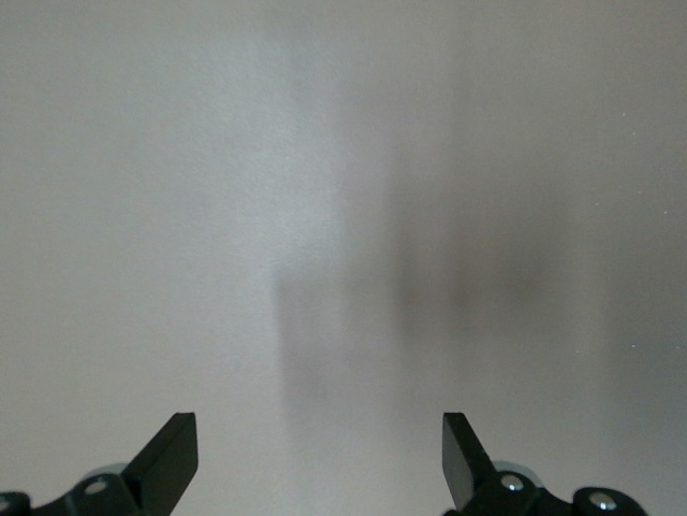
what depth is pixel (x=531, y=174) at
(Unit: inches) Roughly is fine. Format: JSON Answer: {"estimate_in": 10}
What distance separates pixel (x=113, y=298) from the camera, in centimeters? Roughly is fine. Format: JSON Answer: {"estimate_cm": 27}
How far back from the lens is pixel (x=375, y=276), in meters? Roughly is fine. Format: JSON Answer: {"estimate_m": 0.26}
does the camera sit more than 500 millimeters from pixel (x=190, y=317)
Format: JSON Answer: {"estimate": false}
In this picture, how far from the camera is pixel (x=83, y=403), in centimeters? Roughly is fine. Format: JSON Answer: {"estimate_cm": 27}
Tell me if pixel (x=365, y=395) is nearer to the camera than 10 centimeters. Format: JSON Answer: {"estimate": false}
